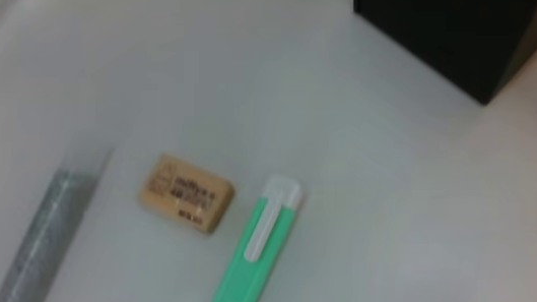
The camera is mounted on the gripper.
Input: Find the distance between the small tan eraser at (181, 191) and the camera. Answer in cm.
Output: 23.8
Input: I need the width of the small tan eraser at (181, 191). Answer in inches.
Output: 0.9
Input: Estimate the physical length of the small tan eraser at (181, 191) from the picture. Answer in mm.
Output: 33
